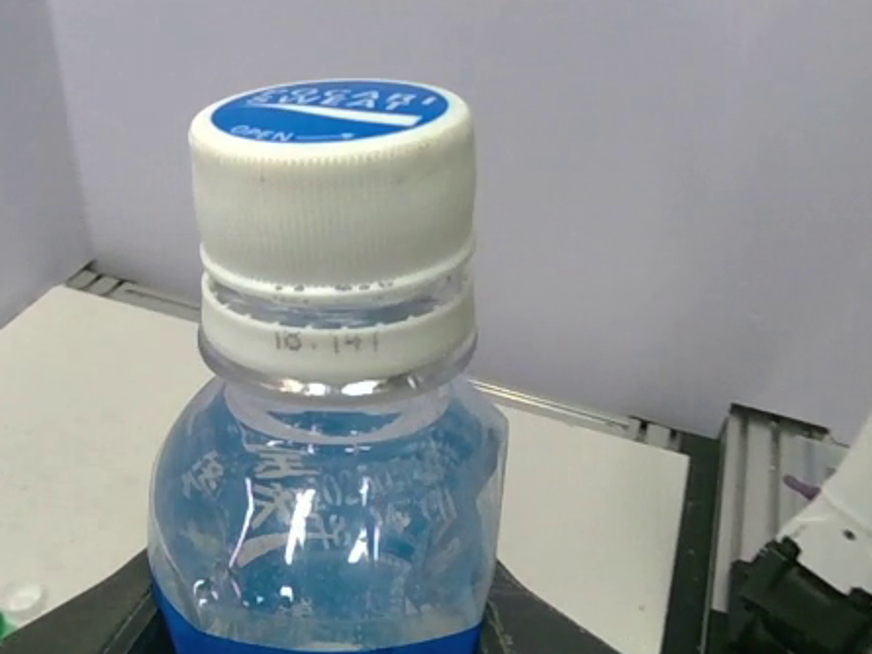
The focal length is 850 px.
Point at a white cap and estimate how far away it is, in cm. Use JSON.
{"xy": [332, 159], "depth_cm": 7.6}
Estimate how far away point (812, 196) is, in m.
0.689
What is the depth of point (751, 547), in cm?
71.3
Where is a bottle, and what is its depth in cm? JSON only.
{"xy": [326, 482], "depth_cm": 9.3}
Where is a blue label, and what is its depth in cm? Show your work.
Location: (343, 110)
Opposite edges: (214, 111), (443, 111)
Size in the image = 443 - 214 = 229 px
Actual size ≈ 2.3 cm
Distance = focal length * actual size / size in the image = 850 * 2.3 / 229 = 8.5 cm
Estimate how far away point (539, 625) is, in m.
0.096
